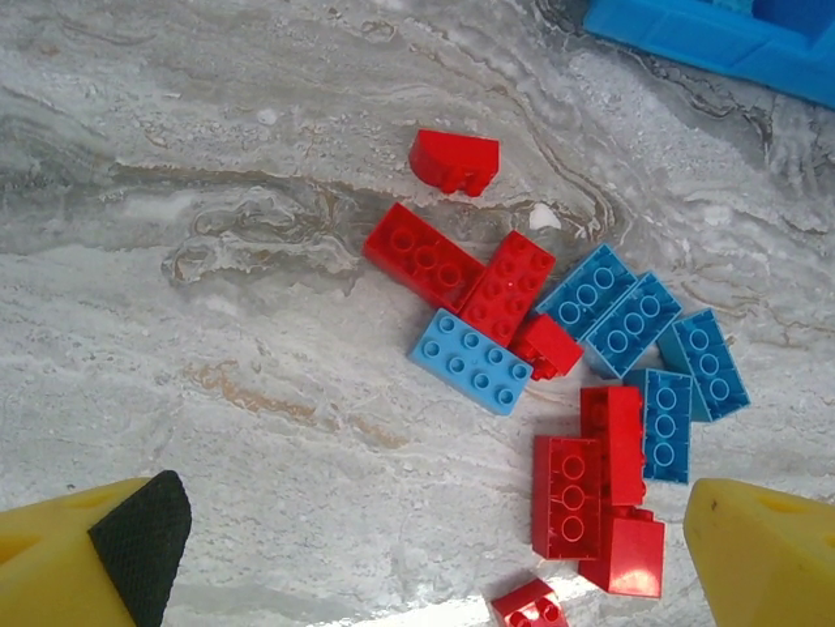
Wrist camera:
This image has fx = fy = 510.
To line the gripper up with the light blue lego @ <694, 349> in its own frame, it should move 16cm to the right and 8cm down.
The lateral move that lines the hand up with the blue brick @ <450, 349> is 1cm to the right.
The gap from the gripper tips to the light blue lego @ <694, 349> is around 27cm.
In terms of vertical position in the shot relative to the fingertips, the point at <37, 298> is further up.
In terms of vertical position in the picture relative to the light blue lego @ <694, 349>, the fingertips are further down.
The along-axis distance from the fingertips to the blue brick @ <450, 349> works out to 18cm.
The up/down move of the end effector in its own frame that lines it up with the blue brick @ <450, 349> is 7cm down.
